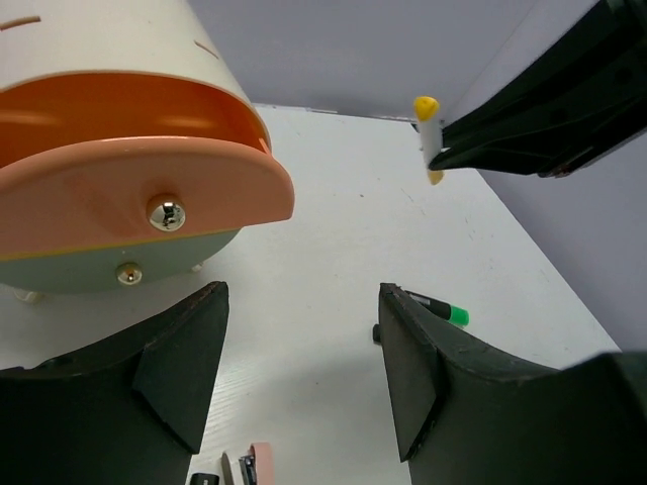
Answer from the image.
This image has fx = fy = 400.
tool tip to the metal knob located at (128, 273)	10.4in
